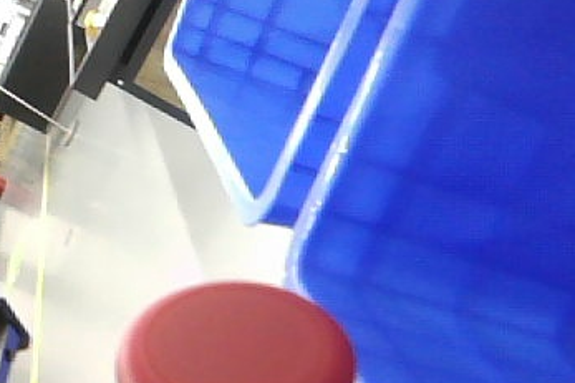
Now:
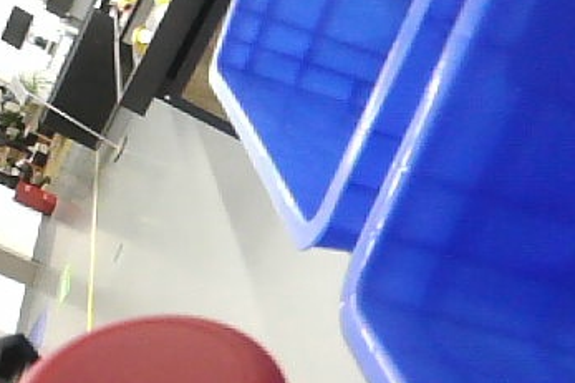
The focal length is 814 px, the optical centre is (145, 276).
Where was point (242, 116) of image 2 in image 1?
[196, 101]
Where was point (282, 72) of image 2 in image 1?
[234, 59]
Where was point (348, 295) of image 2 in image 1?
[290, 267]
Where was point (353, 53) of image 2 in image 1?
[300, 43]
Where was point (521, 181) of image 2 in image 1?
[446, 163]
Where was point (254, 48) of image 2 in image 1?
[207, 35]
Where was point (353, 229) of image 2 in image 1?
[296, 207]
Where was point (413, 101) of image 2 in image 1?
[353, 89]
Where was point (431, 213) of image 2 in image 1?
[366, 191]
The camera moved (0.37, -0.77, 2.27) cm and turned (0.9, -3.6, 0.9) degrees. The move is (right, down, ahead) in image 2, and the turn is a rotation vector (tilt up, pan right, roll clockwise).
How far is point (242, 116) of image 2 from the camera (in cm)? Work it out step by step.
Same point in image 1: (196, 101)
Lens distortion: small
With the camera's turn undone = (196, 101) rotated by (-0.9, 3.6, -0.9) degrees = (245, 112)
Shift in y = 112 − 116 = -4 px, too small to triangulate
Depth by eye ≈ 60.8 cm
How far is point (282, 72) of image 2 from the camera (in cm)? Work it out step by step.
Same point in image 1: (234, 59)
Lens distortion: small
With the camera's turn undone = (234, 59) rotated by (-0.9, 3.6, -0.9) degrees = (282, 69)
Shift in y = 69 − 72 = -3 px, too small to triangulate
Depth by eye ≈ 77.1 cm
